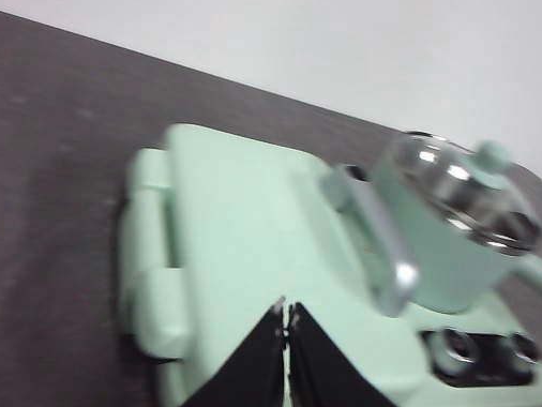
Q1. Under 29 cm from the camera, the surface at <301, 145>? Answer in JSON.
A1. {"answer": false}

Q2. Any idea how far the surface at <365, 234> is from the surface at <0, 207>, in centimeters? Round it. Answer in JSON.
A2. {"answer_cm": 28}

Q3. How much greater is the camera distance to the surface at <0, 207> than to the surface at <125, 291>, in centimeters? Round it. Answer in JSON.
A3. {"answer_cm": 6}

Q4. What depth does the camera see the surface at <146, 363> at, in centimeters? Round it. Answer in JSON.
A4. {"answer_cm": 34}

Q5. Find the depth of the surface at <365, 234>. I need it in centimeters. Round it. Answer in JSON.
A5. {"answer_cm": 38}

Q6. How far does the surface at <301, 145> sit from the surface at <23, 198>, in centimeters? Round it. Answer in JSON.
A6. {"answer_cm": 39}

